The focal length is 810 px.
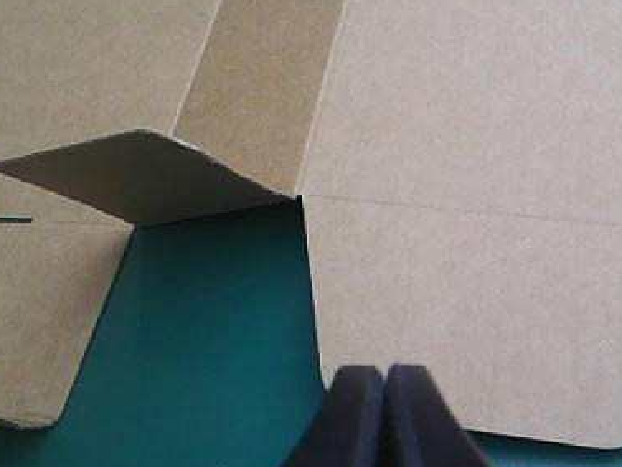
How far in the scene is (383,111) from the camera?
0.416m

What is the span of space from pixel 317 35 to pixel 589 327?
226 mm

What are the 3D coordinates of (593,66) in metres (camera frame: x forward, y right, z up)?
(0.395, 0.140, 0.083)

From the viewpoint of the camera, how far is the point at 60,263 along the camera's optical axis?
0.413 metres

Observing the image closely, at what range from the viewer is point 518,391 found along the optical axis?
1.034 ft

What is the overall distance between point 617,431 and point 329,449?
0.774ft

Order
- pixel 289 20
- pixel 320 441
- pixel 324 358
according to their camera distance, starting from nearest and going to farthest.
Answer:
1. pixel 320 441
2. pixel 324 358
3. pixel 289 20

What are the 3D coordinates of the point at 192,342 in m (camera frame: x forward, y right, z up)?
(0.369, -0.052, -0.048)

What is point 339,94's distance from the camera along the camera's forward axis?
0.430 metres

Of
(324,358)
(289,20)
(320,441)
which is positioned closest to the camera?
(320,441)

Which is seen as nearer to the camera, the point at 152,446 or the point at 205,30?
the point at 152,446

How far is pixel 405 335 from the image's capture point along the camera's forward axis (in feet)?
1.126

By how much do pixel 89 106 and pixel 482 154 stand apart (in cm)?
22.6

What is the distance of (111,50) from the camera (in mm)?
494

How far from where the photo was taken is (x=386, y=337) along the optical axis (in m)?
0.345

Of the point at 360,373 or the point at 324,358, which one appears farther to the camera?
the point at 324,358

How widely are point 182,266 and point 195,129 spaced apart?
0.275ft

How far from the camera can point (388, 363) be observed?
1.106 ft

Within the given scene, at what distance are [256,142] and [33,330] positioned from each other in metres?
0.139

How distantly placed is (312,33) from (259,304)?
168mm

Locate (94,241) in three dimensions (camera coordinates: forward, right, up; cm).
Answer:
(41.4, -10.6, -0.4)

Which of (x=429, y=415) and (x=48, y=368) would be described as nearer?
(x=429, y=415)

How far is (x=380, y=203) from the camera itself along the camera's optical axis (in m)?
0.385
